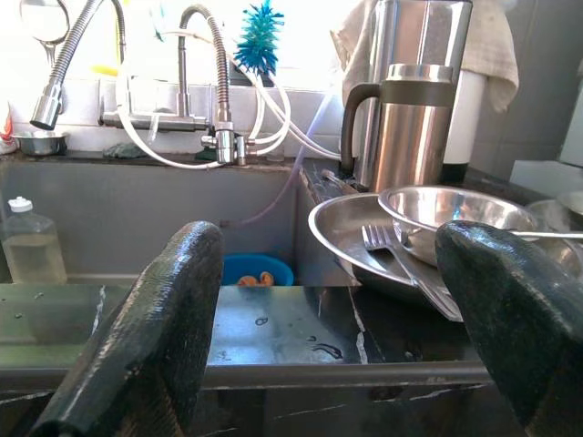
Estimate the distance from the camera to the fork at 380,240.
Answer: 30.8 centimeters.
depth of the surface at 335,325
Answer: 20.5 centimeters.
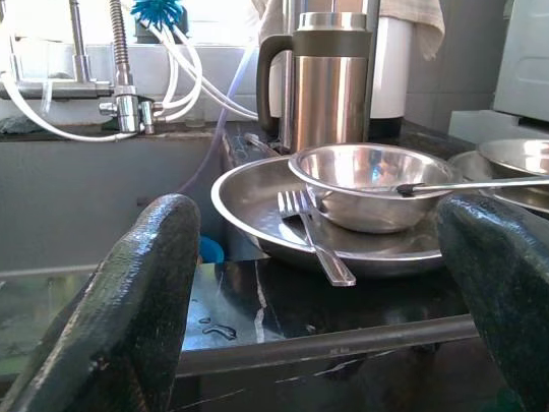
Estimate the distance from the camera to the surface at 226,307.
Answer: 21.0 centimeters.
depth of the plate at 256,215
Answer: 30.6 centimeters.
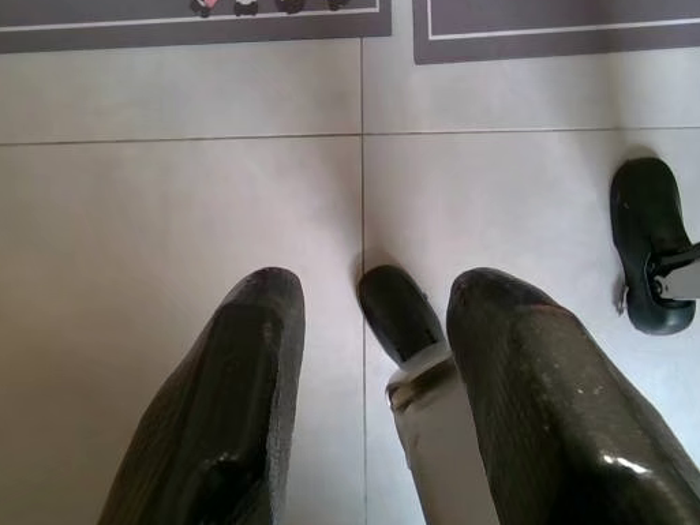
Estimate the distance from the camera to the surface at 551,237.
Answer: 62.4 centimeters.
depth of the surface at 396,112
Answer: 61.5 centimeters.
